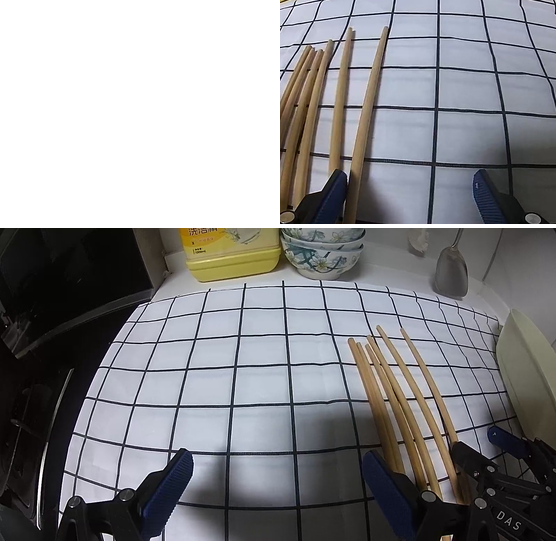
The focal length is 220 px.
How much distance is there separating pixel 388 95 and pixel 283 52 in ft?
0.46

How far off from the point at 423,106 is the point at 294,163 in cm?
9.8

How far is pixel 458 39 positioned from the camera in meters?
0.19

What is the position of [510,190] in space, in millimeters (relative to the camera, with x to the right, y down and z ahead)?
(55, 46, 117)

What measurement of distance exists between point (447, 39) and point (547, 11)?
0.453 ft

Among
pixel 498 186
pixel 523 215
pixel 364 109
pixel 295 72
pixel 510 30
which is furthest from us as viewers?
pixel 510 30

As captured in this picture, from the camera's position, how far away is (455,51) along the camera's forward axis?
18.2 cm

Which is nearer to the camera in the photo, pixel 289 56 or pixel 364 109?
pixel 364 109

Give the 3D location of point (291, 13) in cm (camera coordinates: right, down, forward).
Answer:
(-16.2, -13.1, 23.3)

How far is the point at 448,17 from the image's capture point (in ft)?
0.68

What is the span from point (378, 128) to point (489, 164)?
75 mm

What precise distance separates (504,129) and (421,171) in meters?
0.06

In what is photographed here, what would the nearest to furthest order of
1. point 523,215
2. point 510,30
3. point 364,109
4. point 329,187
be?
point 523,215 < point 329,187 < point 364,109 < point 510,30

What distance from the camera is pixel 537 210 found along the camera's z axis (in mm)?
108

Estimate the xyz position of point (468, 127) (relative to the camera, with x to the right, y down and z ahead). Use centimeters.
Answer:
(3.3, 1.0, 14.1)

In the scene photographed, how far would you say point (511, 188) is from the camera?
0.12 m

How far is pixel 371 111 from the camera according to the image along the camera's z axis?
0.15 meters

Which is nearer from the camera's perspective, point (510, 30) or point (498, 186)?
point (498, 186)

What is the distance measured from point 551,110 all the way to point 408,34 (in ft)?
0.46

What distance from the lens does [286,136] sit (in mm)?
141

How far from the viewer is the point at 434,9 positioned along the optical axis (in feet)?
0.70

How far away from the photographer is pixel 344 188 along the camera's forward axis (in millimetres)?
107

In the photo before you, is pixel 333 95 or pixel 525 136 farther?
pixel 333 95
